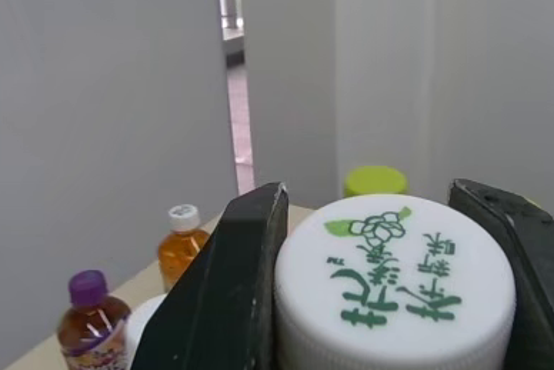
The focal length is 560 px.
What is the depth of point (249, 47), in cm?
100.3
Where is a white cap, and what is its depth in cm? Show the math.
Pixel: (396, 293)
Edges: (277, 327), (510, 327)
Span in the image = 510 - 277 = 233 px
True span ~ 2.8 cm
Distance = focal length * true span / span in the image = 560 * 2.8 / 233 = 6.7 cm
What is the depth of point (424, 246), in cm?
7.6
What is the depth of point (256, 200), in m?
0.085
